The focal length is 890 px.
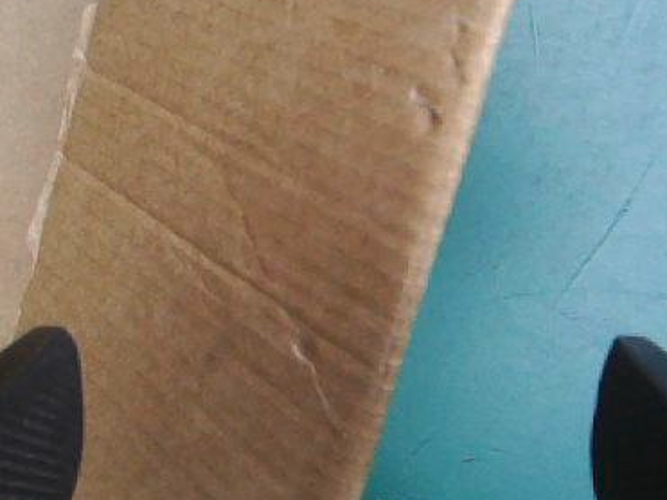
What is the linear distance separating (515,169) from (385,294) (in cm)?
11.7

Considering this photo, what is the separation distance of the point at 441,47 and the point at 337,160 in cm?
2.5

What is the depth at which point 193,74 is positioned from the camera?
16.0cm

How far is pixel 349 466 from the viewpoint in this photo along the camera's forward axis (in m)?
0.139

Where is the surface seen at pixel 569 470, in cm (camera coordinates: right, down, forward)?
(6.5, 6.0, 25.4)

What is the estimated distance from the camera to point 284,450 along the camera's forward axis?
0.147 meters

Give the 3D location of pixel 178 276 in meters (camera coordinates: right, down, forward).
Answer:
(-0.028, 0.005, 0.165)

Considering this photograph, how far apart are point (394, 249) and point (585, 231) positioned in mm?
124

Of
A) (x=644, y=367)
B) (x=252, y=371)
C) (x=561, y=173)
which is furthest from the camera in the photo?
(x=561, y=173)

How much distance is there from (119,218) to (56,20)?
8.6cm

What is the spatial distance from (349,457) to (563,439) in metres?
0.130

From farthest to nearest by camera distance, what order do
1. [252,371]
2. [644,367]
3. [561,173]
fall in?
[561,173], [252,371], [644,367]

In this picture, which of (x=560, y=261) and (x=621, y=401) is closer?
(x=621, y=401)

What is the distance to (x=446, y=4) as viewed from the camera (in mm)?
122

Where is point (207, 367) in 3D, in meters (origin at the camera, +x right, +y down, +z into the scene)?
(-0.022, 0.021, 0.160)

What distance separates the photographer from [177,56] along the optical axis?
163 mm

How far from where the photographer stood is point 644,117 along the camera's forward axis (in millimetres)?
231

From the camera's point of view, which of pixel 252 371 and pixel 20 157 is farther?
pixel 20 157

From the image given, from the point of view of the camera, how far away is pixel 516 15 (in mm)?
228

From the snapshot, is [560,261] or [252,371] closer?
[252,371]

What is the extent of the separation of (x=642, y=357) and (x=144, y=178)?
0.325 feet

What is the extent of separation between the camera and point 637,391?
10.9cm

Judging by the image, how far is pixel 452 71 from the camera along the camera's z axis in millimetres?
122
